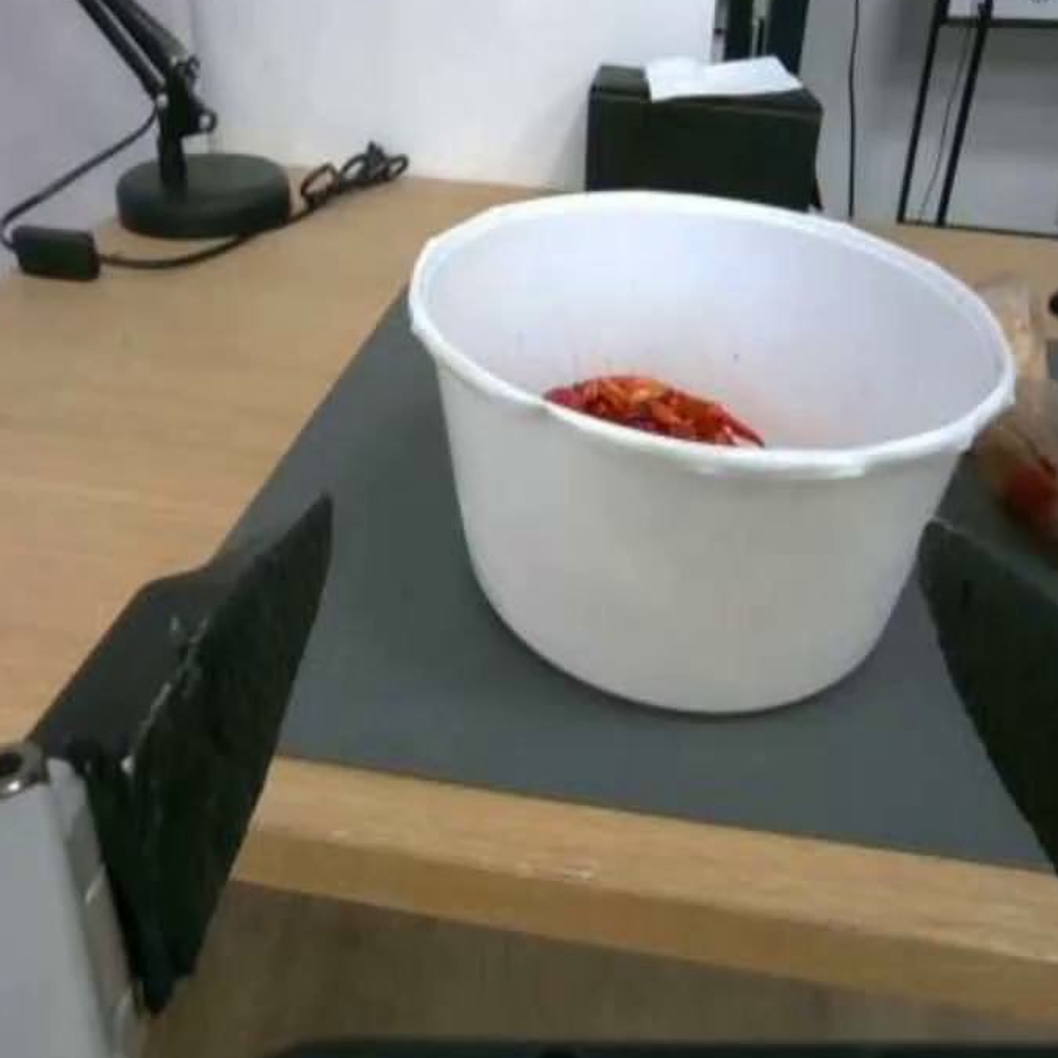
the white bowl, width 16.8 centimeters
